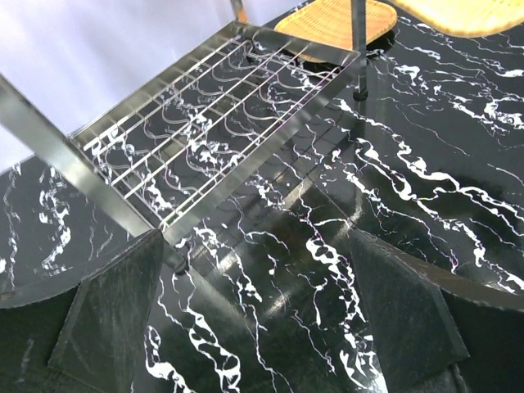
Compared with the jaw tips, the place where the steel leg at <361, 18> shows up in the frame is higher.
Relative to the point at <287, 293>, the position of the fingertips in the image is higher.
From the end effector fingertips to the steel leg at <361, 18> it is 38.5 cm.
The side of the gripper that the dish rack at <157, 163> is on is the left.
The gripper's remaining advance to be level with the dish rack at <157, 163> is 30.7 cm.
